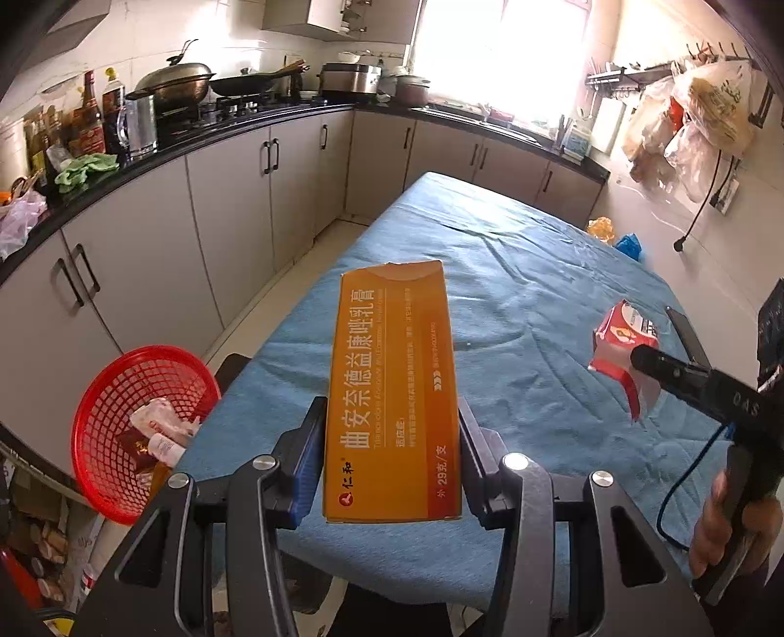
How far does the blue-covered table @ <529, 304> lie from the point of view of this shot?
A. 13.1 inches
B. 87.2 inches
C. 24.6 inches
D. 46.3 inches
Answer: A
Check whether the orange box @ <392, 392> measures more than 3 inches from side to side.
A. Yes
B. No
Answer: B
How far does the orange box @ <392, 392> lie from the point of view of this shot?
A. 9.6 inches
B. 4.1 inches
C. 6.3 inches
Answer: B
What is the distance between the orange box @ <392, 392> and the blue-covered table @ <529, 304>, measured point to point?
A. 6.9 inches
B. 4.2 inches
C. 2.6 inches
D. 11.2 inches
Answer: D
